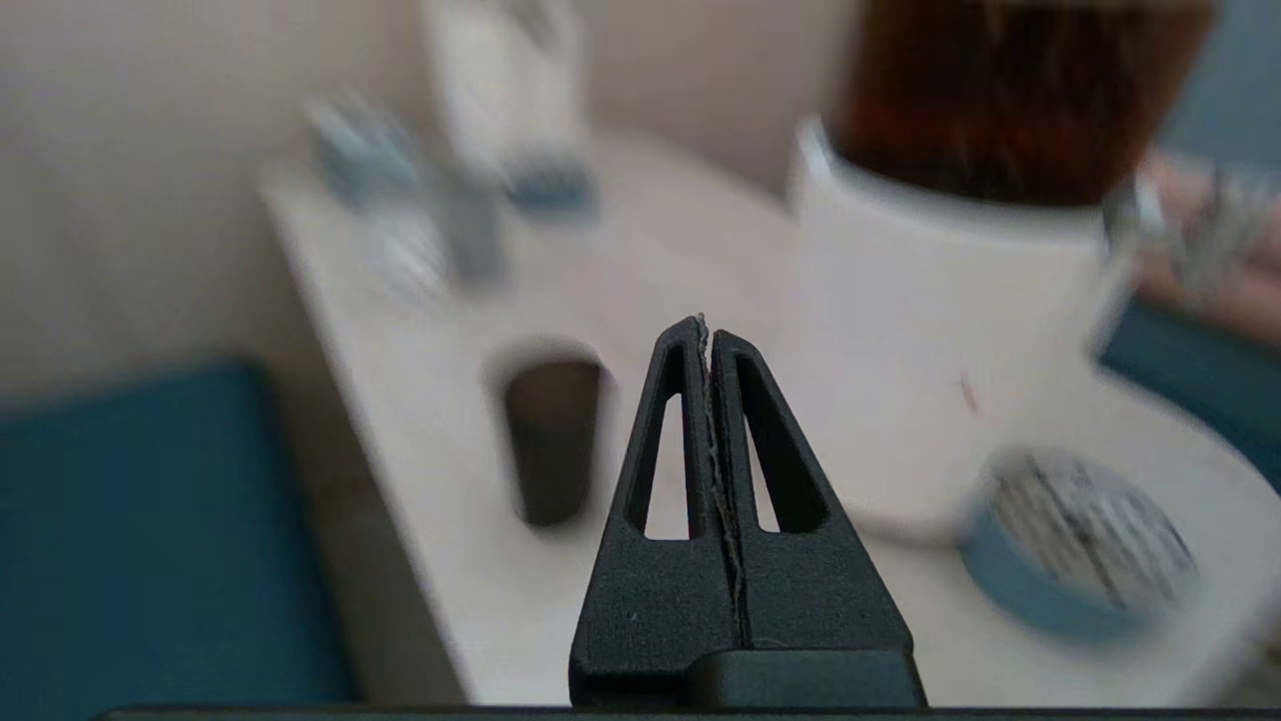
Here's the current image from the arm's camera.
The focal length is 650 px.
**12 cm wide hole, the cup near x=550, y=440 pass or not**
yes

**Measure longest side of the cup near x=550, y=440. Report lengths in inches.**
4.7 in

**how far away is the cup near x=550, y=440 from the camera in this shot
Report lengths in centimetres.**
40.9 cm

